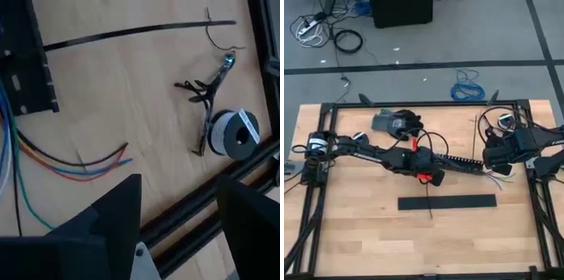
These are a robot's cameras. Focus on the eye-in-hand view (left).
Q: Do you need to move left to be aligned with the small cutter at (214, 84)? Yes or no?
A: no
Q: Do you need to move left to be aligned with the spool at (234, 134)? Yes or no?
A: no
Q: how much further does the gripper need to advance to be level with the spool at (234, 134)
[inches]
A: Only counting the approach direction, the spool at (234, 134) is forward of the fingertip plane by 9 inches.
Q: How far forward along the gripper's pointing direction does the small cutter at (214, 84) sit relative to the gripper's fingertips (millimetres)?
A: Measured along the approach axis, the fingertips are short of the small cutter at (214, 84) by 246 millimetres.
